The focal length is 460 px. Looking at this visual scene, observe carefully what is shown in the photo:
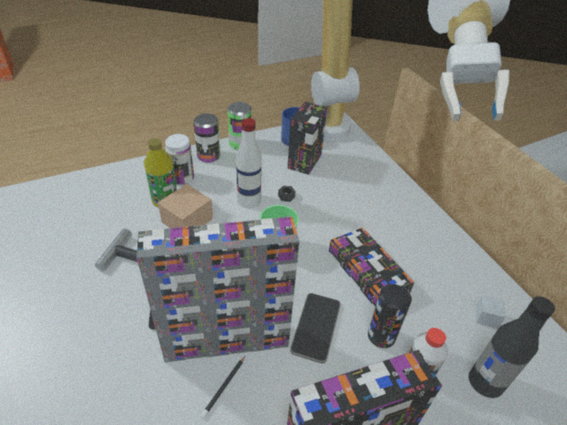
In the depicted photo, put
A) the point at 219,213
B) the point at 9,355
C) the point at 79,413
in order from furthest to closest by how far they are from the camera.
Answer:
the point at 219,213
the point at 9,355
the point at 79,413

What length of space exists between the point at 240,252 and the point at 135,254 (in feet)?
1.357

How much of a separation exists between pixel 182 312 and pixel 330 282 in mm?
360

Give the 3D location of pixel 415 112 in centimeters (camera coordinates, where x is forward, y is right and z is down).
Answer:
(146.9, 41.2, -31.1)

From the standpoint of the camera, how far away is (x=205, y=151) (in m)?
1.226

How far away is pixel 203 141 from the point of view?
1.203 meters

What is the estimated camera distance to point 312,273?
99.4 cm

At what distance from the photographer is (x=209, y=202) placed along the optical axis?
105.3 cm

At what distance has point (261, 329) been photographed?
80.4 centimetres

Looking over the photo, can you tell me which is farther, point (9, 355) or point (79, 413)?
point (9, 355)

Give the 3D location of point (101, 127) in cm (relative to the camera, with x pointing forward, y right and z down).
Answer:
(248.6, -101.2, -47.6)

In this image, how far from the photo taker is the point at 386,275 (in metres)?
0.948

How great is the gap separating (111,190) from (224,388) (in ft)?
2.026

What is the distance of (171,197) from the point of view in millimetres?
1051

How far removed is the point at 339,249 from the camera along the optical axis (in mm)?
994

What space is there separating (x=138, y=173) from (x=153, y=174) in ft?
0.619

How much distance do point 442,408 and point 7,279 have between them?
0.887 m

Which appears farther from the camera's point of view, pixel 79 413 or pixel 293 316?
pixel 293 316

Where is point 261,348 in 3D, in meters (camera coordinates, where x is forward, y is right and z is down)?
(0.847, -0.040, 0.251)

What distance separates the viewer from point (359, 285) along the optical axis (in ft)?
3.164

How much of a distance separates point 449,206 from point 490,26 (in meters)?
0.683

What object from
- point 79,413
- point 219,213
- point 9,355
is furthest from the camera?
point 219,213

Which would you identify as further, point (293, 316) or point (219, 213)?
point (219, 213)
